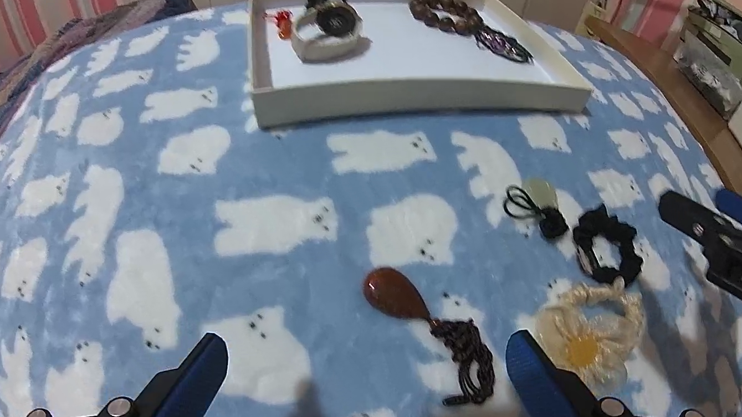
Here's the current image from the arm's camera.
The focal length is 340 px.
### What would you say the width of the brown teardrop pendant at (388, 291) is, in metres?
About 0.022 metres.

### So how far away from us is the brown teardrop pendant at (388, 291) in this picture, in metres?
About 0.181 metres.

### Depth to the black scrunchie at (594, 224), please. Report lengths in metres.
About 0.212 metres.

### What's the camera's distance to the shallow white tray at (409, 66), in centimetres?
About 29.7 centimetres.

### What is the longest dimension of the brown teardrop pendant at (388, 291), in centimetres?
About 3.5 centimetres.

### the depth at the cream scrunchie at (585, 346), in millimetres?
About 156 millimetres.

